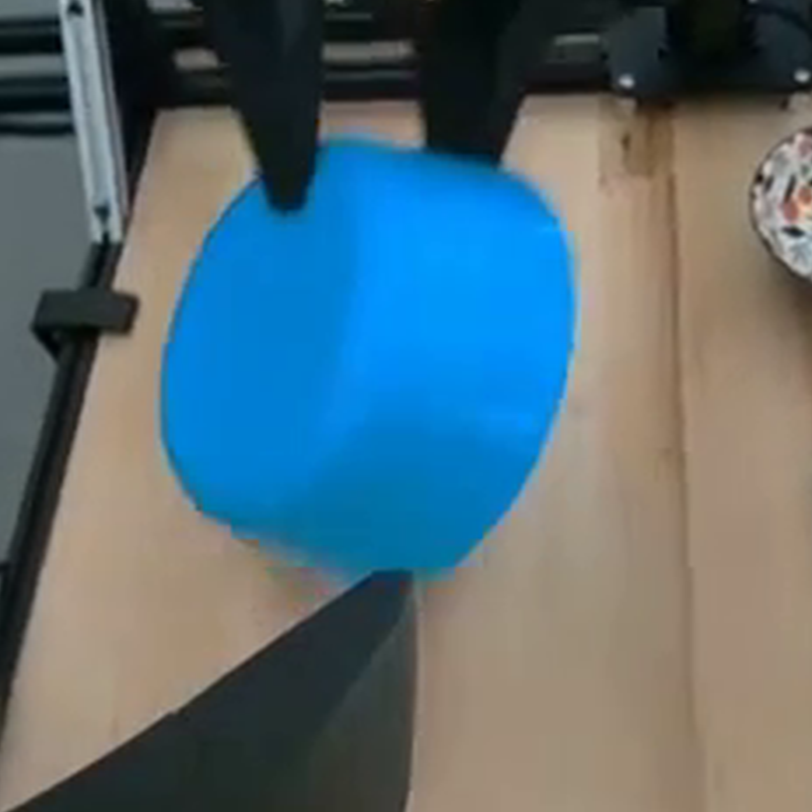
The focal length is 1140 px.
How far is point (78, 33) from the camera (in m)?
0.664
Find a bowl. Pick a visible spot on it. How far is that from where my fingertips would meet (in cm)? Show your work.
Where the fingertips would meet: at (638, 613), depth ≈ 10.9 cm
Bowl: at (372, 358), depth ≈ 23.5 cm
Forward = object depth - fingertip depth = 23.5 - 10.9 = 12.6 cm
Right of the fingertips ≈ -4.3 cm
Down from the fingertips ≈ -3.1 cm
Distance = sqrt(forward^2 + right^2 + down^2) = sqrt(12.6^2 + (-4.3)^2 + (-3.1)^2) = 13.7 cm
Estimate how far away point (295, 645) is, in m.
0.085
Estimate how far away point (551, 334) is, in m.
0.252
